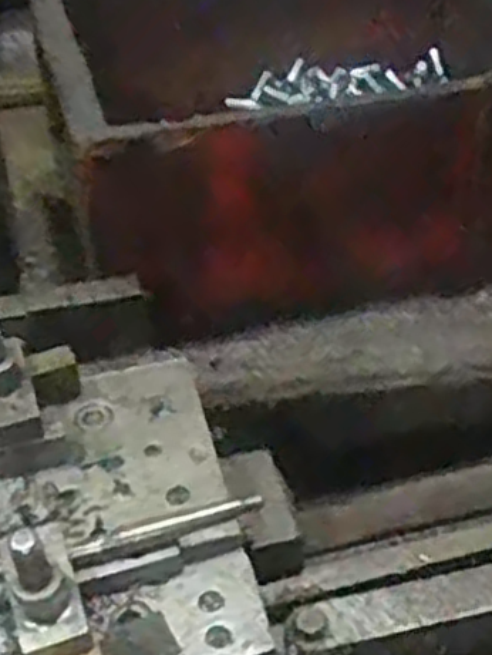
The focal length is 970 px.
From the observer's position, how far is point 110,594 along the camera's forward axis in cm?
43.0

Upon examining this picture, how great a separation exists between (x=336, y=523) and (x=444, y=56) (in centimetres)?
46.0

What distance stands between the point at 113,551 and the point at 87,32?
0.48 meters

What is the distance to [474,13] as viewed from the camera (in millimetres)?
794

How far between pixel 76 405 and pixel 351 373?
0.737 ft

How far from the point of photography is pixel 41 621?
38.1 cm

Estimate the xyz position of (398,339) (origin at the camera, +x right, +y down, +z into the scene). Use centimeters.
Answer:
(10.8, 0.8, 67.9)

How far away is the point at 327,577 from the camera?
536 millimetres

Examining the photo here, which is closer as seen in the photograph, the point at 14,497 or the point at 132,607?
the point at 132,607

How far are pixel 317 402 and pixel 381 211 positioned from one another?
139 millimetres

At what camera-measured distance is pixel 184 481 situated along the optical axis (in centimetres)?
47.4

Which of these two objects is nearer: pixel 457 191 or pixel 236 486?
pixel 236 486

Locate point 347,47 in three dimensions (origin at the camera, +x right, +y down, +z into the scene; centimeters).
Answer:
(8.9, -24.3, 84.4)

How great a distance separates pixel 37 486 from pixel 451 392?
31.5 centimetres

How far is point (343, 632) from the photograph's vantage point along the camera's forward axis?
1.520 feet

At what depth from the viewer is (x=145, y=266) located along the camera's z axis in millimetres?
664

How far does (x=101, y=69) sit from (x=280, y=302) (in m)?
0.26

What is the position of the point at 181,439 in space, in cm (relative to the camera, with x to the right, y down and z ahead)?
(-3.2, 5.6, 49.1)

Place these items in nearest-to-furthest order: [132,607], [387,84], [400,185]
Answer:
[132,607]
[400,185]
[387,84]

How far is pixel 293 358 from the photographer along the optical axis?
67.0 cm

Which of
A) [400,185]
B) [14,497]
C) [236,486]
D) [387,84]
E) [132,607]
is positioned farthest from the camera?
[387,84]

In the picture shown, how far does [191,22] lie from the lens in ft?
2.60

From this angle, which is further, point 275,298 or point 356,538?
point 275,298
